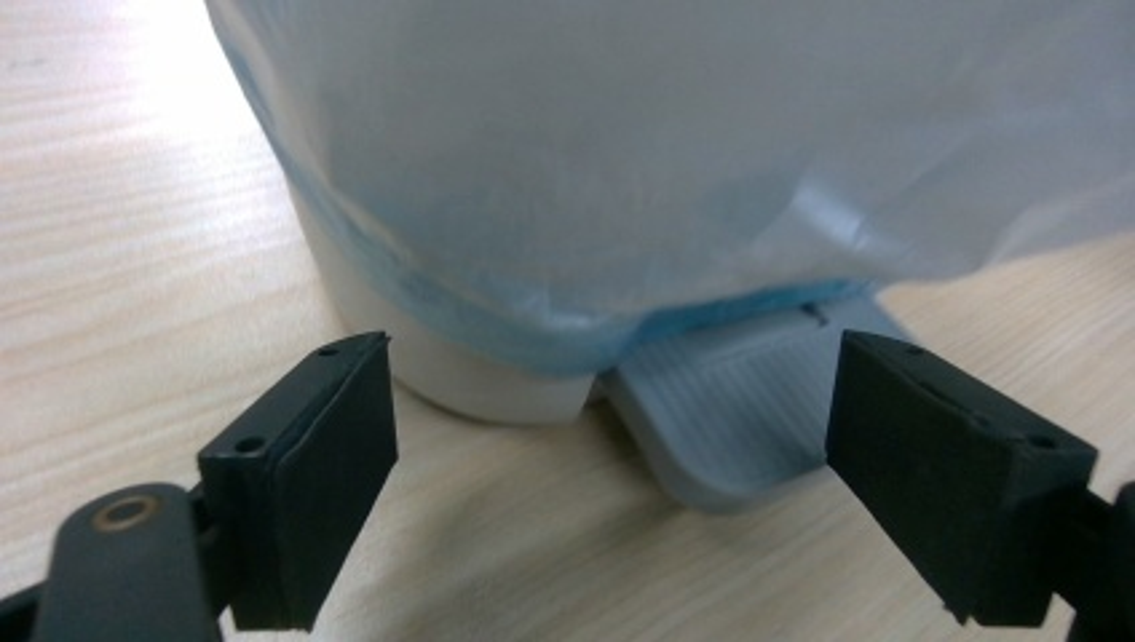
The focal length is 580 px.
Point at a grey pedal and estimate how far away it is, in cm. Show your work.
Pixel: (718, 394)
Endpoints: (735, 326), (809, 468)
Span in the image = √((809 − 735)² + (468 − 326)²) = 160 px
True span ≈ 3.1 cm
Distance from the camera = focal length × true span ÷ span in the image = 580 × 3.1 ÷ 160 = 11.2 cm
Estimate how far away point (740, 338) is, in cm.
11.5
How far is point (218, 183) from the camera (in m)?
0.179
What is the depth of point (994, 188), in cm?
6.7
